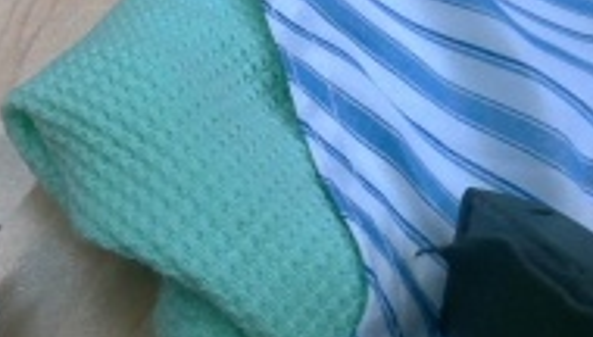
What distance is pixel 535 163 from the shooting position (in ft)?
0.34

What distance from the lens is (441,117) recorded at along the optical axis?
0.11 m

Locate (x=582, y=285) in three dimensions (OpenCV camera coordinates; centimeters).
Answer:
(2.8, 1.2, 7.4)

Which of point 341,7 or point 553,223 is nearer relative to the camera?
point 553,223

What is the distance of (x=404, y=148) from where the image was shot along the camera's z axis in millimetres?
100

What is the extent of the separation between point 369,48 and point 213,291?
4.4 cm

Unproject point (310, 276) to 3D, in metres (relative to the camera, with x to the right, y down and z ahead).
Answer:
(0.002, 0.015, 0.096)

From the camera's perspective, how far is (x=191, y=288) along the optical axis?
9.3cm

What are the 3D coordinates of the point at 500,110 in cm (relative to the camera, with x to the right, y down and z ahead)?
(2.9, -0.8, 10.7)

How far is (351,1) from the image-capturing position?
111mm

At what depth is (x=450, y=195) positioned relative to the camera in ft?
0.33

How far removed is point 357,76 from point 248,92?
0.02 metres

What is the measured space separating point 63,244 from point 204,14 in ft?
0.14

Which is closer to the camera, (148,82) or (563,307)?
(563,307)

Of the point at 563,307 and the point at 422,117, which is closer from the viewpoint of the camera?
the point at 563,307

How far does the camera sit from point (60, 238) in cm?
10.6

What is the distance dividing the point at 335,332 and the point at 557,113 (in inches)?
1.82

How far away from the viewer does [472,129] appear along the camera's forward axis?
0.11 meters

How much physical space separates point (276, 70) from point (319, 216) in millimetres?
23

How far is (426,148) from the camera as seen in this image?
0.335 ft
